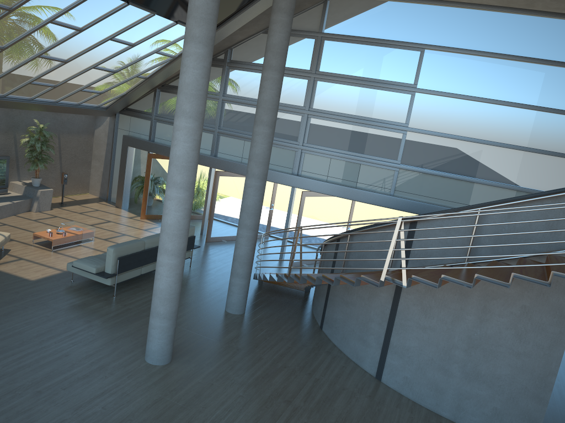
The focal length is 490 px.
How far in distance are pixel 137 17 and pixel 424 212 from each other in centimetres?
741

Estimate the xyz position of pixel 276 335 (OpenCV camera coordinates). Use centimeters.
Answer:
(-10, 214, 845)

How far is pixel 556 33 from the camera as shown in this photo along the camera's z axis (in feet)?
33.9

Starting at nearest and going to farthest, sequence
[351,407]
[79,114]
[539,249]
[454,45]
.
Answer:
1. [539,249]
2. [351,407]
3. [454,45]
4. [79,114]

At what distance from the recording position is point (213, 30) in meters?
6.11

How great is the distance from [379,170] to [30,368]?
328 inches

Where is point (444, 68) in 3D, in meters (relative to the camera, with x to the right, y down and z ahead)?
(3.63, -3.21, 10.98)

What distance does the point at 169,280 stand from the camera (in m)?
6.64

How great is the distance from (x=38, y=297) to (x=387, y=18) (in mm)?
9283

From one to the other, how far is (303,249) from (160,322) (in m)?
6.18

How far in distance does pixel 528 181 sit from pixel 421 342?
584cm

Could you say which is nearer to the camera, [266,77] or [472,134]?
[266,77]

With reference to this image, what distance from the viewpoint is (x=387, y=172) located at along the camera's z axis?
11.7 m

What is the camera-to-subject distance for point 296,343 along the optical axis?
827cm

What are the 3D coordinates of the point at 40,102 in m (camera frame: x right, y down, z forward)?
(-6.21, -2.81, 12.53)

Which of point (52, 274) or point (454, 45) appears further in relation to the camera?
point (454, 45)

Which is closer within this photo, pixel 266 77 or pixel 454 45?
pixel 266 77

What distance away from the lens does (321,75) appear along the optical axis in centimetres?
1187

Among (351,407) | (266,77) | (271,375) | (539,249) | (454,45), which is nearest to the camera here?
(539,249)

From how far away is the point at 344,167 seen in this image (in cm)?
1201

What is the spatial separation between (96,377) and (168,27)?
7.37m

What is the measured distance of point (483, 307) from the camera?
6414mm

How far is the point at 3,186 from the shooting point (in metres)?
13.1
